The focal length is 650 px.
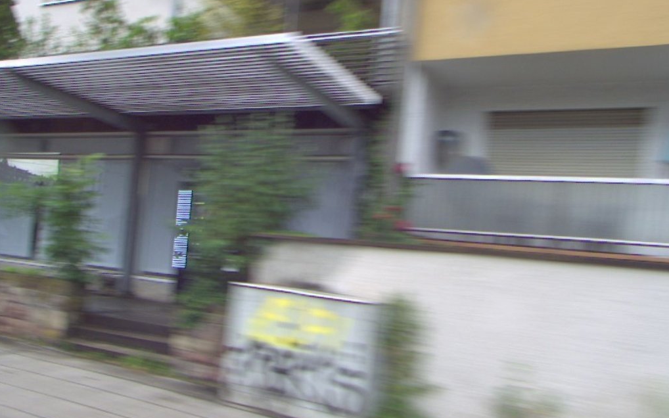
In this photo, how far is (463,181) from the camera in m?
9.39

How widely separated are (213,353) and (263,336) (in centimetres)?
107

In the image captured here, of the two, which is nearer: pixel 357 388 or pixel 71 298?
pixel 357 388

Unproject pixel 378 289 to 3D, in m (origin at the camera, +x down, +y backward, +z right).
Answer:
(0.74, -6.18, 0.41)

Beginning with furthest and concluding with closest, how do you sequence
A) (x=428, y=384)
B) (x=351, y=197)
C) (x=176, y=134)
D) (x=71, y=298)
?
(x=176, y=134)
(x=351, y=197)
(x=71, y=298)
(x=428, y=384)

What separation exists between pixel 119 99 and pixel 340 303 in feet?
20.8

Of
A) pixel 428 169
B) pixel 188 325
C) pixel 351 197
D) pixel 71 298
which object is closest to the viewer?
pixel 188 325

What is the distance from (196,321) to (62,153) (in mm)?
7570

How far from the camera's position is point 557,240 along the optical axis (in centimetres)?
868

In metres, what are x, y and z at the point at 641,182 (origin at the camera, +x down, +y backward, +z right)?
(-0.29, -8.34, 3.81)

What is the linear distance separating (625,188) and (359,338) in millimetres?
4629

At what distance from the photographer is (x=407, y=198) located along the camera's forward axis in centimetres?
966

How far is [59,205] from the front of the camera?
795cm

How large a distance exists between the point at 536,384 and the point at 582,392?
0.36 m

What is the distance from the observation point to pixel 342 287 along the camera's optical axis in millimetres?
6367

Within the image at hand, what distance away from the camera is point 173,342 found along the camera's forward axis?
7626mm

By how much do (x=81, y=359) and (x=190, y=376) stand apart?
1.46 metres

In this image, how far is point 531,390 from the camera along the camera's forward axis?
5.46 metres

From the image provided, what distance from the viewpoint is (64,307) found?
7.99 meters

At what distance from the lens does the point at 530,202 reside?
889 centimetres

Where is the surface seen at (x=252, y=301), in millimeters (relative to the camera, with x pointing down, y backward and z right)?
(866, -6172, -799)

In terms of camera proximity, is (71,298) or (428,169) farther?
(428,169)

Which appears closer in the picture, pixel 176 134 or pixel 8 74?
pixel 8 74
